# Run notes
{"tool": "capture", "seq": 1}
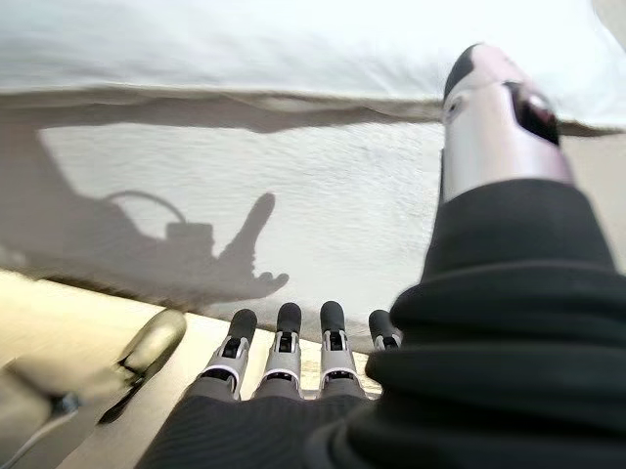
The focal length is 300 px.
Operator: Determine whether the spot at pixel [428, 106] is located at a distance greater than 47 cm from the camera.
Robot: nope
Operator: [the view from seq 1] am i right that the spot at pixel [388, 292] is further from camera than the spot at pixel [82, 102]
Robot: yep
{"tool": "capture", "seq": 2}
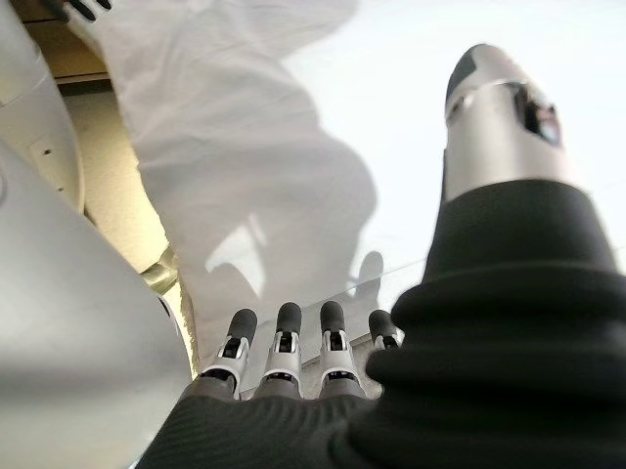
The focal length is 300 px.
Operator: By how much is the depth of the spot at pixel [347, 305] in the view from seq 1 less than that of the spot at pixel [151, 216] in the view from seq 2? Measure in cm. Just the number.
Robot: 35.3
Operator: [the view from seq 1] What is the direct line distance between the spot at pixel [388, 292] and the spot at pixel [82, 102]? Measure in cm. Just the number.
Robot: 28.0
